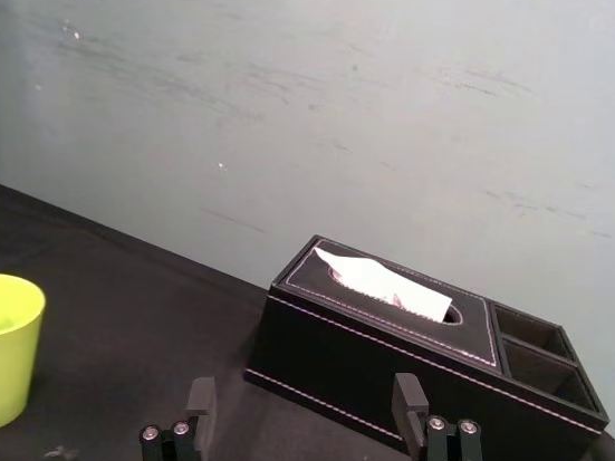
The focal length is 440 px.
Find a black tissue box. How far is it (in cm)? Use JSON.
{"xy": [493, 365], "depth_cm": 30.0}
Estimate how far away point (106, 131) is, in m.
0.812
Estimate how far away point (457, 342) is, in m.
0.317
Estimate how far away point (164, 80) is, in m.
0.742
